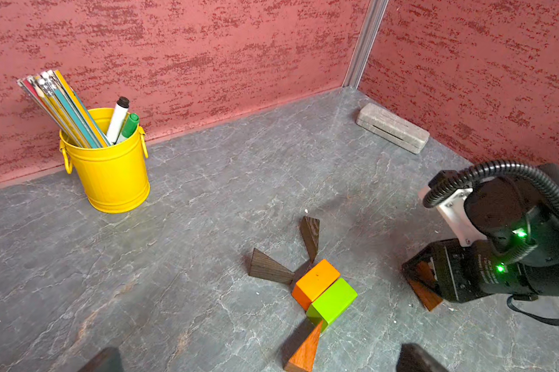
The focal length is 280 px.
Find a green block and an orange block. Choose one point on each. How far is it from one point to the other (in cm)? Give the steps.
Green block: pixel (337, 298), depth ≈ 35.9 cm
Orange block: pixel (309, 288), depth ≈ 36.3 cm
Difference in the image plane ≈ 3.6 cm
Depth difference = 36.3 - 35.9 = 0.4 cm
Distance = sqrt(difference in the image plane^2 + depth difference^2) = sqrt(3.6^2 + 0.4^2) = 3.6 cm
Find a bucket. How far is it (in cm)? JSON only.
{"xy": [110, 169], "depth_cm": 38.1}
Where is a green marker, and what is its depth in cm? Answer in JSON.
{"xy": [133, 120], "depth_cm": 38.2}
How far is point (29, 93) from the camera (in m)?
0.32
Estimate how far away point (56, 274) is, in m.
0.36
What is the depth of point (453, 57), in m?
0.66
